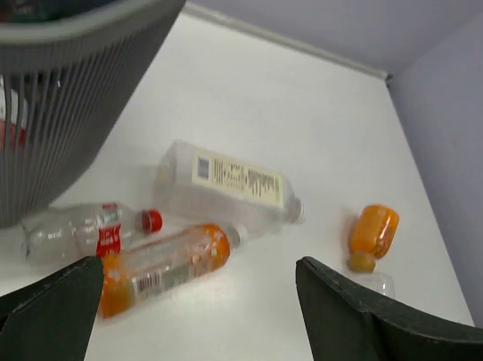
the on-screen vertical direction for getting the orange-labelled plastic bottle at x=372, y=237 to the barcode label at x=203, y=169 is up
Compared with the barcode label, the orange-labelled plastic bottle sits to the right in the photo.
